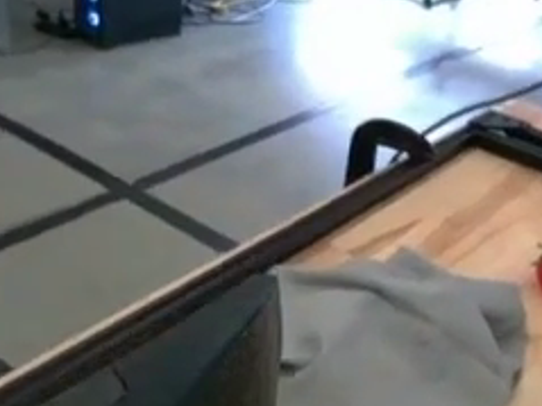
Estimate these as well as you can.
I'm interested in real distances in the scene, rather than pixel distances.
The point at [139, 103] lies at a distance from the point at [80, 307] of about 1.3 metres.
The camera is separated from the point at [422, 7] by 4.6 metres.
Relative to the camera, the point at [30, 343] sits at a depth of 1.8 metres.
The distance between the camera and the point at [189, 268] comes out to 2.1 metres.
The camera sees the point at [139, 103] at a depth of 3.1 metres.
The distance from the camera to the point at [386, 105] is 3.2 metres.
